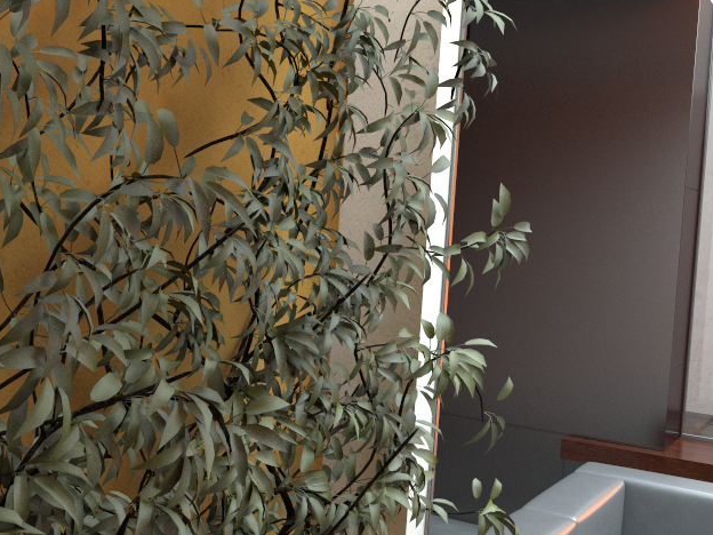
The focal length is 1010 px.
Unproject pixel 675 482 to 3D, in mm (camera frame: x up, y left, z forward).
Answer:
(-928, -1375, 4451)

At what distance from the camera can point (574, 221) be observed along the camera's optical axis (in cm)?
558

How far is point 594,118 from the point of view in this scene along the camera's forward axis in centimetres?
552

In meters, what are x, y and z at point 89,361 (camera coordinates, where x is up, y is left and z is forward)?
(-0.12, 0.33, 1.23)

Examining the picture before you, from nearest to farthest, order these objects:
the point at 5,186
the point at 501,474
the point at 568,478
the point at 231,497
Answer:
the point at 5,186, the point at 231,497, the point at 568,478, the point at 501,474

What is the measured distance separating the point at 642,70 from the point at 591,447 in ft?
6.61

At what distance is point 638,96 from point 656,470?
1.95 meters

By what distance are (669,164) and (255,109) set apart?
3.62m

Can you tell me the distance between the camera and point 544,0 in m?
5.64

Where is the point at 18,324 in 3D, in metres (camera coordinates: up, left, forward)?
(-0.06, 0.37, 1.11)

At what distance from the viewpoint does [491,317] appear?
5.81 meters

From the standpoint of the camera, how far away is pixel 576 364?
5.59 metres

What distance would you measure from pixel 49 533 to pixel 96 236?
1.41ft

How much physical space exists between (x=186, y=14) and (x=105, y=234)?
3.17 feet

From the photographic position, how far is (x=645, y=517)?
4.45 meters

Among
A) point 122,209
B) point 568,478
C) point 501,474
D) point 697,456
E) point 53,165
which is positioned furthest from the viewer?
point 501,474

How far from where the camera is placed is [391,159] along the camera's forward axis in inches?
82.6

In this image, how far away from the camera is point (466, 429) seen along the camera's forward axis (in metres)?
5.90

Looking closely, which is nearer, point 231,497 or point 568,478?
point 231,497

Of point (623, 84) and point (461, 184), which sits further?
point (461, 184)

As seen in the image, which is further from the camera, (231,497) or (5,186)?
(231,497)

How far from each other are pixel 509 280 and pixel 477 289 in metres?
0.20

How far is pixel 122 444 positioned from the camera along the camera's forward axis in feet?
5.95
